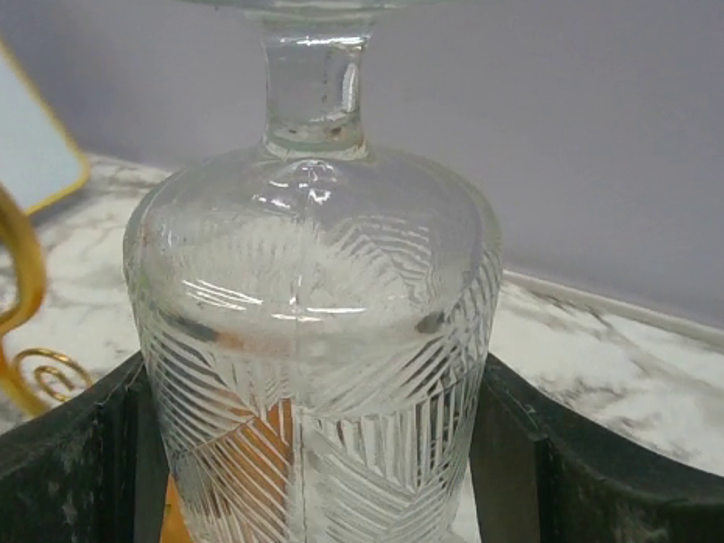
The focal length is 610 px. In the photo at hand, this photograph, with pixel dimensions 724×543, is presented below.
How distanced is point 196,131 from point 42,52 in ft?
0.777

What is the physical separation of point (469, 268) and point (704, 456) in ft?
1.177

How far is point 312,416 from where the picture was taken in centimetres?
9.4

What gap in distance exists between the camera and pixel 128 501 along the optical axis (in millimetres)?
102

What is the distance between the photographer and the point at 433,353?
0.093 metres

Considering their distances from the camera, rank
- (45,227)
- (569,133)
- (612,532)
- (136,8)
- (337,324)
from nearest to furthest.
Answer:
(612,532) < (337,324) < (569,133) < (136,8) < (45,227)

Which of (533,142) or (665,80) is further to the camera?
(533,142)

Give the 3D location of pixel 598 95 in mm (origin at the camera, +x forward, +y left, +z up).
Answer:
(411, -157, 117)

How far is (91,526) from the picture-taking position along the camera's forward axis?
0.288 ft

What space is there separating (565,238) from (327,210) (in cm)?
43.6

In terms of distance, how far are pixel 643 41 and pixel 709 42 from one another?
0.035 metres

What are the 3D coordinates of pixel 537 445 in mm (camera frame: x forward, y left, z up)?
(85, -25, -24)

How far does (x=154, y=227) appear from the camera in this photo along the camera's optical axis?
9.8 centimetres

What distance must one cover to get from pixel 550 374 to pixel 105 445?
386 mm

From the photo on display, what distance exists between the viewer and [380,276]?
88 millimetres

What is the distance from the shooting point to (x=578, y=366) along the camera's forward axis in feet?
1.437

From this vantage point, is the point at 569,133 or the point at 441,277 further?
the point at 569,133

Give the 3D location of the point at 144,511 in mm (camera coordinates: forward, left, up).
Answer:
(110, 40, -44)

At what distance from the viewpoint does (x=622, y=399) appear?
1.354 feet

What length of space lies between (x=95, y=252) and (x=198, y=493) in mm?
547

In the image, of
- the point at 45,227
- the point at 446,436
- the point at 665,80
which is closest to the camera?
the point at 446,436

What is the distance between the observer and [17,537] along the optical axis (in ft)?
0.224

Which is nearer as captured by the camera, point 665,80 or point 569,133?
point 665,80
